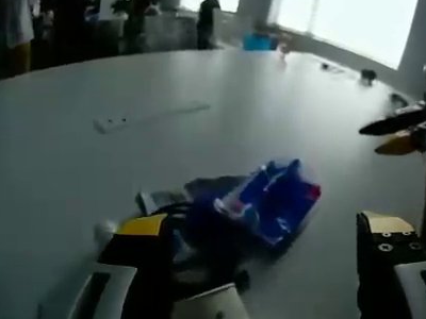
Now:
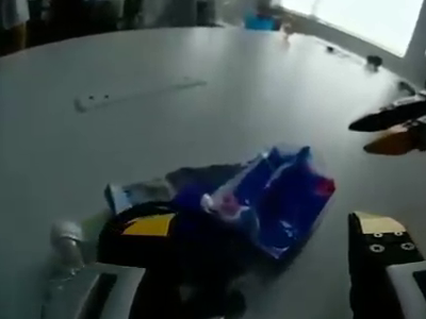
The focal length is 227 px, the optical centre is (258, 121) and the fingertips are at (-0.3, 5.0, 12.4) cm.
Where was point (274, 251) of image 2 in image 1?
[271, 239]
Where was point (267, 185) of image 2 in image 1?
[265, 189]
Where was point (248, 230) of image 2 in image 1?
[250, 223]
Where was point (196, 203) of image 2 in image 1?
[210, 205]
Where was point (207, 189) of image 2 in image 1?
[218, 195]
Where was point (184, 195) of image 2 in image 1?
[199, 199]
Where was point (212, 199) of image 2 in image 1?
[222, 202]
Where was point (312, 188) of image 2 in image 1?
[302, 192]
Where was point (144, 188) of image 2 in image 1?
[167, 195]
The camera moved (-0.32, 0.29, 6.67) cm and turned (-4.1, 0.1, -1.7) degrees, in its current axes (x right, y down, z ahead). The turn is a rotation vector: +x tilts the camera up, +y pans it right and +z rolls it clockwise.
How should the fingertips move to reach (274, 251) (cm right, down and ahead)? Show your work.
Match in image 1: (271, 239)
Lens distortion: large, but it has little effect on this depth
With the camera's turn undone = (271, 239) rotated by (4.1, -0.1, 1.7) degrees = (267, 219)
Parallax in y = 219 − 251 = -32 px
Pixels from centre = 219 − 121 = 98 px
Depth = (focal length × move down − pixels from centre × move ahead) / parallax = (227 × 0.29 − 98 × 6.67) / (-32) = (65.83 − 653.66) / (-32) = -587.83 / (-32) = 18.4 cm
Right of the camera ≈ 1.5 cm
Down from the camera ≈ 12.0 cm
From the fingertips = (right, down, depth) − fingertips = (1.5, 12.0, 18.4) − (-0.3, 5.0, 12.4) = (1.8, 7.0, 6.0) cm
Would the fingertips close on that exact spot? no
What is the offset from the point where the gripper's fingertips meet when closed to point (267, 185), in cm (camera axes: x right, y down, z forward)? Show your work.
Match in image 1: (265, 189)
Lens distortion: small
With the camera's turn undone = (265, 189) rotated by (4.1, -0.1, 1.7) degrees = (263, 172)
Parallax in y = 172 − 185 = -13 px
Pixels from centre = 172 − 121 = 51 px
Depth = (focal length × move down − pixels from centre × move ahead) / parallax = (227 × 0.29 − 51 × 6.67) / (-13) = (65.83 − 340.17) / (-13) = -274.34 / (-13) = 21.1 cm
Right of the camera ≈ 0.9 cm
Down from the camera ≈ 6.1 cm
From the fingertips = (right, down, depth) − fingertips = (0.9, 6.1, 21.1) − (-0.3, 5.0, 12.4) = (1.2, 1.1, 8.7) cm
Would the fingertips close on that exact spot? no
